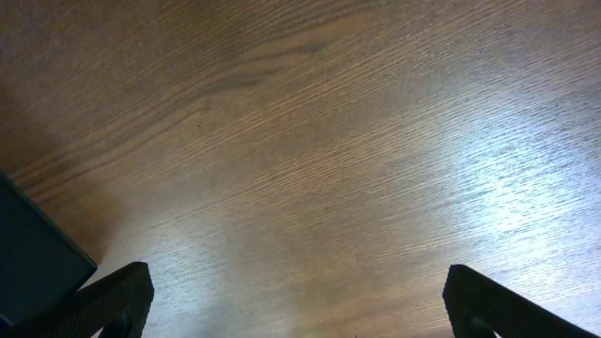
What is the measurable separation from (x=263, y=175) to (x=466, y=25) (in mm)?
177

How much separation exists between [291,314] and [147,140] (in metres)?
0.23

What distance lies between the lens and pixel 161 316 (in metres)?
0.35

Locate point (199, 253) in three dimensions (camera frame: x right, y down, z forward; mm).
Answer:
(-96, 84, 299)

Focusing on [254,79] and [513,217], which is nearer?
[254,79]

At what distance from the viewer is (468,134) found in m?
0.22

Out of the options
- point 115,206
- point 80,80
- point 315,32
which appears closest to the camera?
point 315,32

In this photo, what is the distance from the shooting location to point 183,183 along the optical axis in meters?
0.27

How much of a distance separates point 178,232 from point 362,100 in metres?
0.21

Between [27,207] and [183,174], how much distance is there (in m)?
0.17

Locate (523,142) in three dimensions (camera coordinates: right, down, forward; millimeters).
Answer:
(162, -18, 217)

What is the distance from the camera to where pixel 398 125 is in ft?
0.73

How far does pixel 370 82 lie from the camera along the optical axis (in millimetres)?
212

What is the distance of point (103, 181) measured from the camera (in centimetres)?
27.6

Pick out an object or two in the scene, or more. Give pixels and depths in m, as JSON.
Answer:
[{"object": "container", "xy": [27, 258], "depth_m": 0.275}]

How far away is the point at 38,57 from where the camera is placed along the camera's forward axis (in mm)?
233

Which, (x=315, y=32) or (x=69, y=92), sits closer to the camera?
(x=315, y=32)

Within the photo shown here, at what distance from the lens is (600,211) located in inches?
9.14
